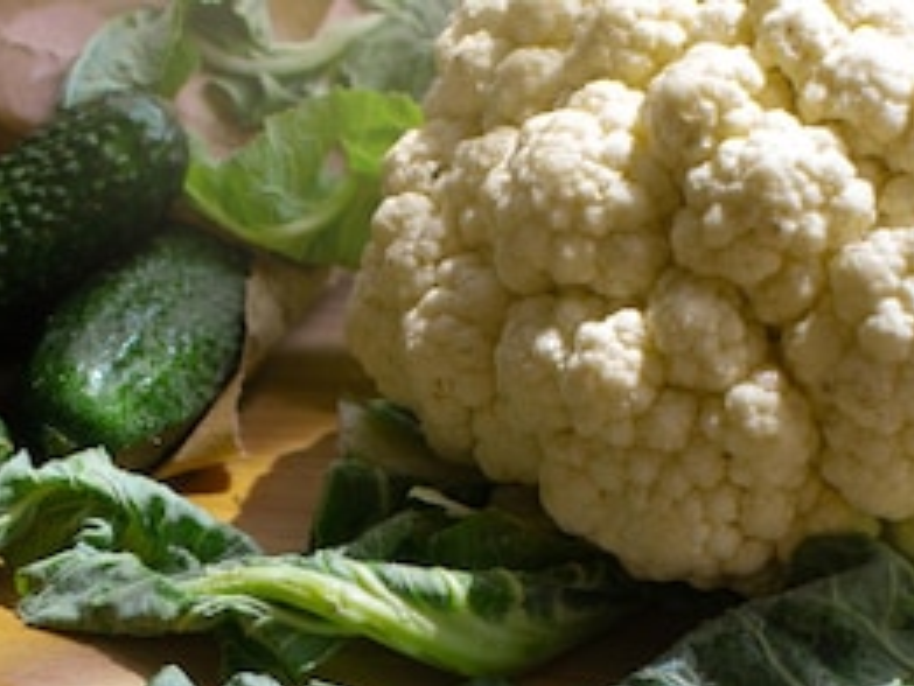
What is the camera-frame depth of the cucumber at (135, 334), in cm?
91.7
